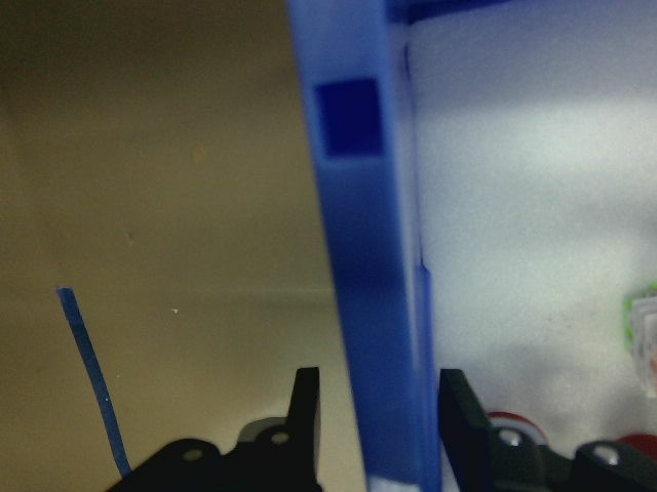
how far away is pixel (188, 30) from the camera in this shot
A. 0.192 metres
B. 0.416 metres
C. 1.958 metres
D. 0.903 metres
A
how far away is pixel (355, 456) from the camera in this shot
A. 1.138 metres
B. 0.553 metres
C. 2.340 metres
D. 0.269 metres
D
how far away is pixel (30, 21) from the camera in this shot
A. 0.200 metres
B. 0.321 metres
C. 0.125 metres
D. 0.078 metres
A
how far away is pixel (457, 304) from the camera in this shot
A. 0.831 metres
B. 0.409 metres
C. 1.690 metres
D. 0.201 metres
D
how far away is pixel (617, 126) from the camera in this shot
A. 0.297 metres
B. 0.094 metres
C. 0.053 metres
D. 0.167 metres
D
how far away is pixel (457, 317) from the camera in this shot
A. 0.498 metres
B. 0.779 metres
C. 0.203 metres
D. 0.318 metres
C
